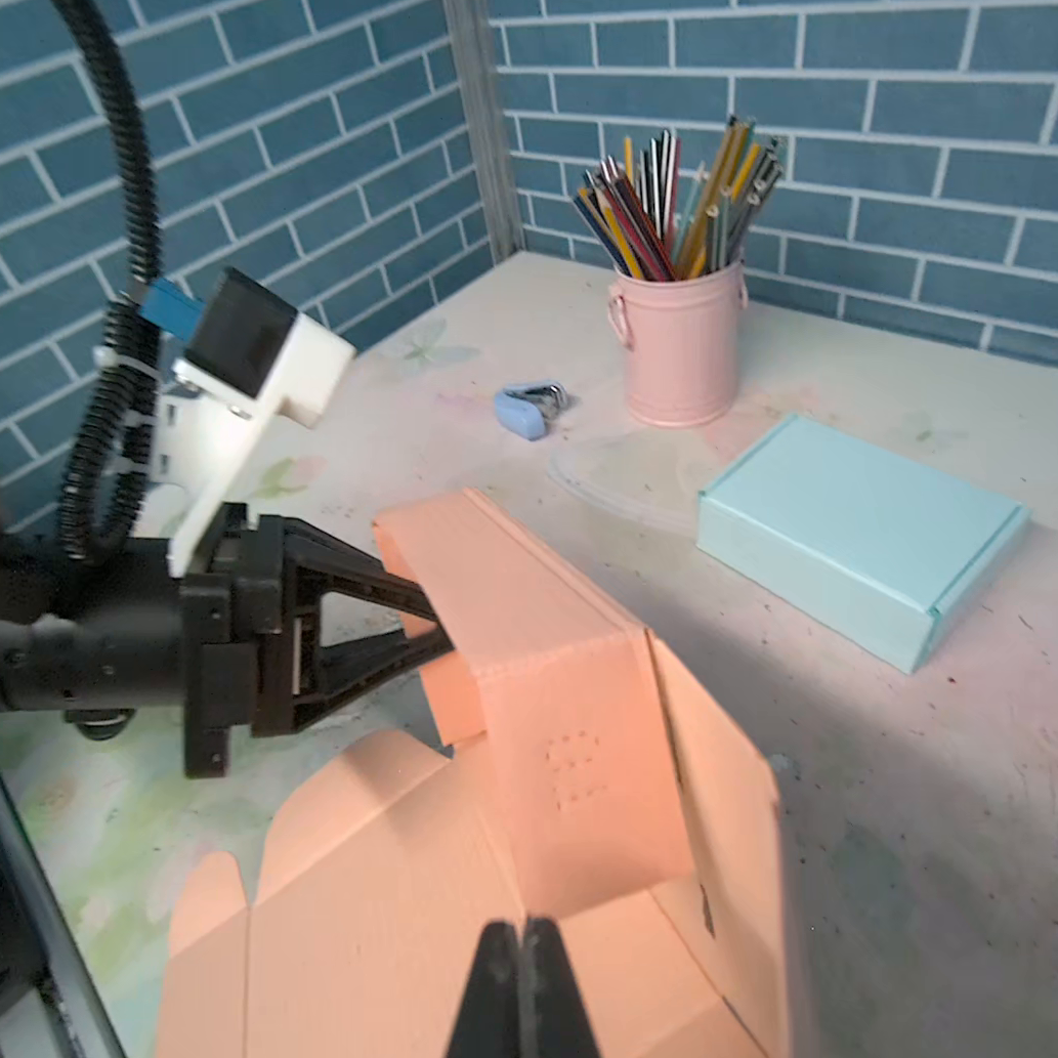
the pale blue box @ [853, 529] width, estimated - 15.3 centimetres
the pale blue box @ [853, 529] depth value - 40.3 centimetres
